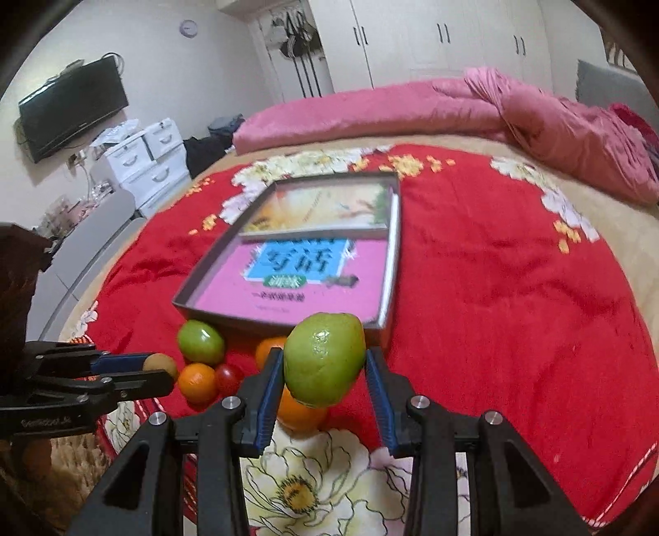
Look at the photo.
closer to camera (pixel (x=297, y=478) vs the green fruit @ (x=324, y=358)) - the green fruit @ (x=324, y=358)
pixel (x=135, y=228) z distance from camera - 40.7 in
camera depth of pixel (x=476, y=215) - 10.9 in
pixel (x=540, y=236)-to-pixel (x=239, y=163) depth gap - 19.5 in
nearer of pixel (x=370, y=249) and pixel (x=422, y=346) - pixel (x=422, y=346)
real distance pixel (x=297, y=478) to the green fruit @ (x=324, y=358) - 4.4 in
